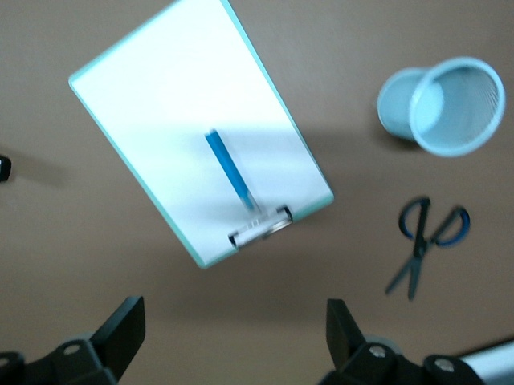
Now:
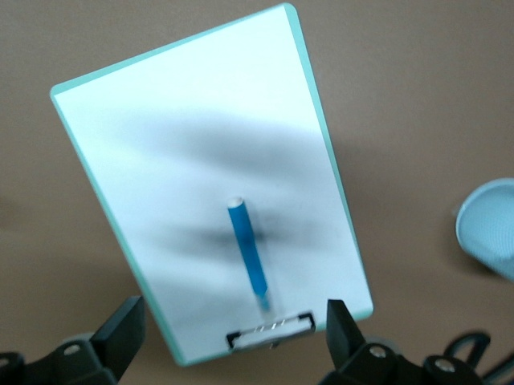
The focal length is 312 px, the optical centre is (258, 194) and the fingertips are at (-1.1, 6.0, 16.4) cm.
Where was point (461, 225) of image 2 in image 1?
[382, 113]
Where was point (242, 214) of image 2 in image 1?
[216, 139]
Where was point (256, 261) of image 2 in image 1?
[235, 173]
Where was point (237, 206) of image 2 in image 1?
[211, 134]
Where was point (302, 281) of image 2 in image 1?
[273, 183]
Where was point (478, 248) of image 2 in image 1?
[400, 127]
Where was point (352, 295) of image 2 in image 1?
[314, 188]
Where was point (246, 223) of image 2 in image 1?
[221, 145]
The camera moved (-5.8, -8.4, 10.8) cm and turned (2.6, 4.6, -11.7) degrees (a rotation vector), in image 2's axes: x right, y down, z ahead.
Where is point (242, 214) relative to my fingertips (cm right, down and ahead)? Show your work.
In image 1: (216, 139)
Lens distortion: small
Corrected for the turn = (216, 139) rotated by (-2.6, -4.6, 11.7) degrees = (201, 143)
Shift in y = 143 - 214 = -71 px
Pixels from centre = 143 - 194 = -51 px
Depth = (focal length * move down - pixels from centre * move ahead) / shift = (312 * (-8.4) - (-51) * 10.8) / (-71) = (-2620.8 - (-550.8)) / (-71) = -2070 / (-71) = 29.2 cm
Right of the camera = (x - centre x) * depth / focal length = (242 - 258) * 29.2 / 312 = -1.5 cm
Down from the camera = (y - centre y) * depth / focal length = (214 - 194) * 29.2 / 312 = 1.9 cm
Offset = (right, down, depth) - fingertips = (-1.5, 1.9, 29.2) - (-1.1, 6.0, 16.4) = (-0.4, -4.1, 12.8) cm
Would the fingertips close on that exact spot? no
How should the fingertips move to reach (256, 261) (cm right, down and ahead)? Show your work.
In image 1: (235, 173)
Lens distortion: small
Corrected for the turn = (235, 173) rotated by (-2.6, -4.6, 11.7) degrees = (213, 180)
Shift in y = 180 - 261 = -81 px
Pixels from centre = 180 - 194 = -14 px
Depth = (focal length * move down - pixels from centre * move ahead) / shift = (312 * (-8.4) - (-14) * 10.8) / (-81) = (-2620.8 - (-151.2)) / (-81) = -2469.6 / (-81) = 30.5 cm
Right of the camera ≈ -0.2 cm
Down from the camera ≈ 6.7 cm
Offset = (right, down, depth) - fingertips = (-0.2, 6.7, 30.5) - (-1.1, 6.0, 16.4) = (0.9, 0.7, 14.1) cm
Would the fingertips close on that exact spot? no
